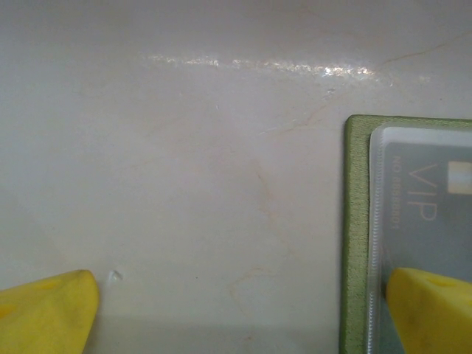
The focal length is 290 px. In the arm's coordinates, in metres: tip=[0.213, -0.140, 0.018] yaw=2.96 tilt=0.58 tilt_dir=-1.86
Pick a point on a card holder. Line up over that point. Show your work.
Card holder: pixel (358, 236)
Going straight down, the gripper lands at: (239, 279)
Offset right in the picture ≈ 0.042 m
Offset up in the picture ≈ 0.014 m
Picture right, in the arm's axes = (cos(yaw), sin(yaw)) = (cos(2.96), sin(2.96)) = (-0.984, 0.181)
Picture up, in the arm's axes = (-sin(yaw), cos(yaw)) = (-0.181, -0.984)
Move = offset right × picture right + offset up × picture up = 0.042 × (-0.984, 0.181) + 0.014 × (-0.181, -0.984) = (-0.044, -0.006) m
Goal = tip + move = (0.213, -0.140) + (-0.044, -0.006) = (0.169, -0.146) m
Length of the move = √((-0.044)² + (-0.006)²) = 0.044 m
Already lined up (within 0.02 m)? 0.044 ≥ 0.02, so no
